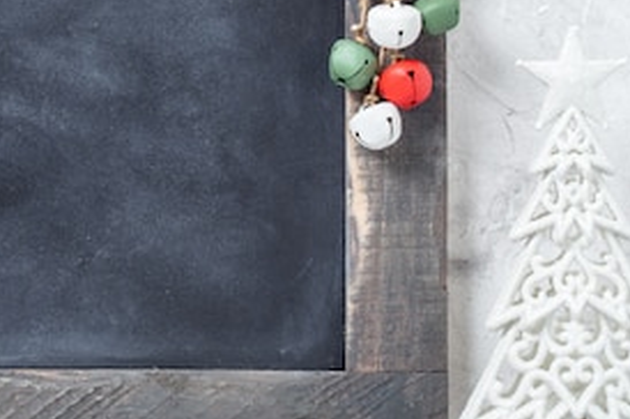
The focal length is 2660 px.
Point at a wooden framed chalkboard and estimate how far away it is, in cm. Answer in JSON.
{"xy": [49, 130], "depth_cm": 123.9}
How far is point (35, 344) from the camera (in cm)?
124.0
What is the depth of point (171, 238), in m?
1.240
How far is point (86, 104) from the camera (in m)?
1.238
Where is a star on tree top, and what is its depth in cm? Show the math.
Location: (569, 77)
Edges: (536, 123), (621, 58)
Size in pixels = sqrt((621 - 536)^2 + (123 - 58)^2) = 107 px
Physical size ≈ 4.8 cm
Distance from the camera = focal length * physical size / size in pixels = 2660 * 4.8 / 107 = 119.3 cm
